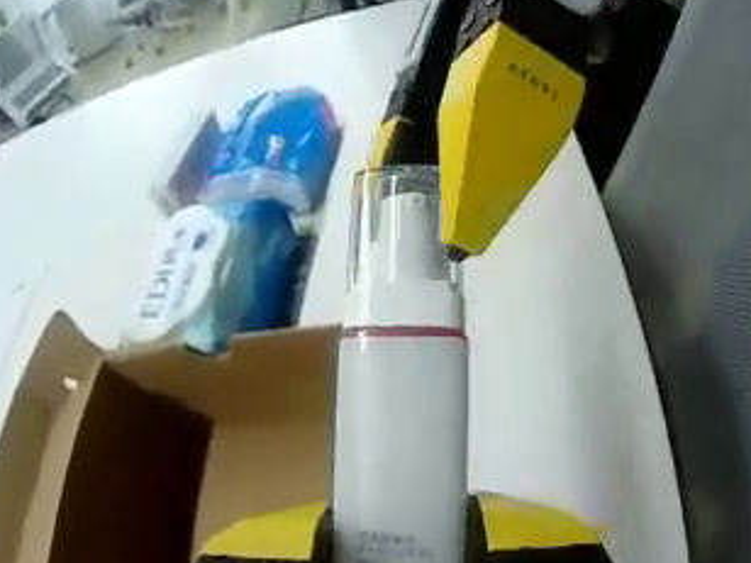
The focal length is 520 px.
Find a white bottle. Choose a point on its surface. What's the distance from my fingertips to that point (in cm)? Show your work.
Where the fingertips would meet: at (376, 478), depth: about 12.4 cm
White bottle: at (398, 466), depth: about 9.8 cm
Ahead = object depth - fingertip depth = 9.8 - 12.4 = -2.6 cm
Right of the fingertips: about 0.5 cm
Down from the fingertips: about -1.3 cm
Distance = sqrt(ahead^2 + right^2 + down^2) = sqrt((-2.6)^2 + 0.5^2 + (-1.3)^2) = 2.9 cm
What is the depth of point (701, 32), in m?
0.238
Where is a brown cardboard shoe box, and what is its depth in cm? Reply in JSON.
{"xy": [132, 454], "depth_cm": 25.6}
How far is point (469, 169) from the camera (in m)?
0.104
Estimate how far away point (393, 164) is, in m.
0.141
